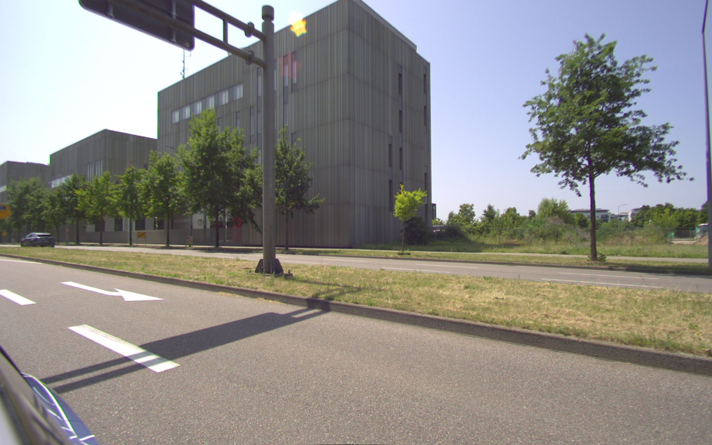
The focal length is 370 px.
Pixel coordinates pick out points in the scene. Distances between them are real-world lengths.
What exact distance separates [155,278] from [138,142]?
3105 inches

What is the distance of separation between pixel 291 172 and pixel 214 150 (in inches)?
329

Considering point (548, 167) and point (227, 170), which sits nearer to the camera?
point (548, 167)

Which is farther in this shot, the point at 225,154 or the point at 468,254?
the point at 225,154

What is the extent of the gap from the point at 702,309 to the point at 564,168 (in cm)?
1508

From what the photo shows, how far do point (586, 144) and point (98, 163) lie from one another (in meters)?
83.9

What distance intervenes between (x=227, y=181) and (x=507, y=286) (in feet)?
100

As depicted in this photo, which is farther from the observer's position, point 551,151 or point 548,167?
point 548,167

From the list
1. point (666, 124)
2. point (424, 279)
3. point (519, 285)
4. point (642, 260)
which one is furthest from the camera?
point (642, 260)

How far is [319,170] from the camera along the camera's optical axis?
3697cm

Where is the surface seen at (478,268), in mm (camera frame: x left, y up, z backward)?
(-5289, -1909, -15316)

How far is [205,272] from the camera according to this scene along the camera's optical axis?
11070 mm

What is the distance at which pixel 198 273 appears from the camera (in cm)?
1032

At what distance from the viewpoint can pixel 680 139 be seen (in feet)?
48.2

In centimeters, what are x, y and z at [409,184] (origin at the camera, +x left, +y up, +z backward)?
(-711, 424, -4419)

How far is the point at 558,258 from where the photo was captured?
20.2m

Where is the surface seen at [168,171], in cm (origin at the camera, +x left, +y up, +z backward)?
(2053, 542, -4186)

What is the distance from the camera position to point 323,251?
102 feet

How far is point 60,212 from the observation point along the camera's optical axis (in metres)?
65.1

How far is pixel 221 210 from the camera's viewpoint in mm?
36340

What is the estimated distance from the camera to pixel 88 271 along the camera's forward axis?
531 inches

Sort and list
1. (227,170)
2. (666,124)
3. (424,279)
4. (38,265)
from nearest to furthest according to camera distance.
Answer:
(424,279) → (666,124) → (38,265) → (227,170)

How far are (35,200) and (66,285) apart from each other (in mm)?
81490
